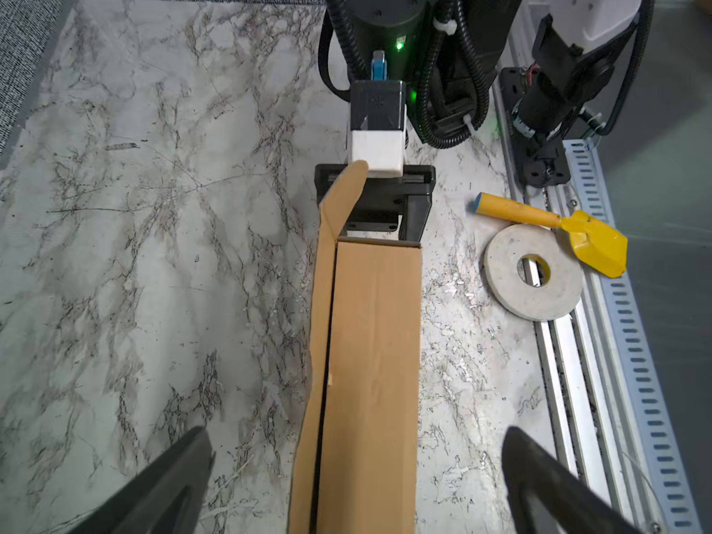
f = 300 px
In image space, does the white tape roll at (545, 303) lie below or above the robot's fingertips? The white tape roll at (545, 303) appears above the robot's fingertips in the image.
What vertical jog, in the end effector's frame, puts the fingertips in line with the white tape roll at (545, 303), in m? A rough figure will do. Shift 0.10 m down.
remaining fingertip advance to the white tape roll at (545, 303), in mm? Approximately 245 mm.
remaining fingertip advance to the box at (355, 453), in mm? Approximately 34 mm.
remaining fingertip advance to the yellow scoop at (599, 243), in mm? Approximately 284 mm.
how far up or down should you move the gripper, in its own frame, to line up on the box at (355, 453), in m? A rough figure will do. The gripper's vertical error to the box at (355, 453), expressed in its own frame, is 0.05 m down.
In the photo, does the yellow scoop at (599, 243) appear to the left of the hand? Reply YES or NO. NO
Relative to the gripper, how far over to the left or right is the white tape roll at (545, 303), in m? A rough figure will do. Approximately 0.24 m right.
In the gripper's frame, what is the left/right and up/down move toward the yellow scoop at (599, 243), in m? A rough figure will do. The gripper should go 0.31 m right and 0.05 m down.
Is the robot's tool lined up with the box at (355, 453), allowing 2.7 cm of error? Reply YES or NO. NO
